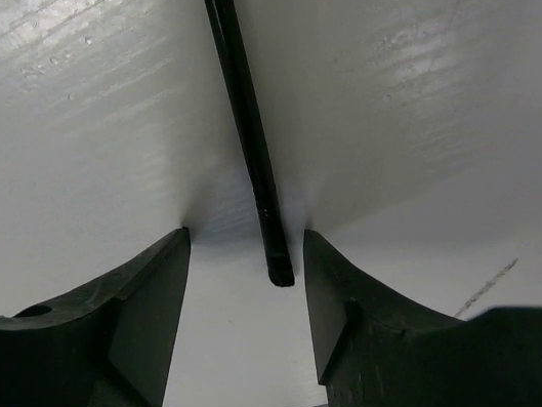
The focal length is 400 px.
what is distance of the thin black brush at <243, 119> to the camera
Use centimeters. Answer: 11.9 centimeters
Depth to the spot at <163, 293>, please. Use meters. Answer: 0.111 meters
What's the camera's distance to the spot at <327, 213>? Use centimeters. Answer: 14.6 centimeters
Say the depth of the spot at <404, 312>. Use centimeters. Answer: 7.6 centimeters
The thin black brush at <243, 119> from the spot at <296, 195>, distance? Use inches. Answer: 1.4 inches
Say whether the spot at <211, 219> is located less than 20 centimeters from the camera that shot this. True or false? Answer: true
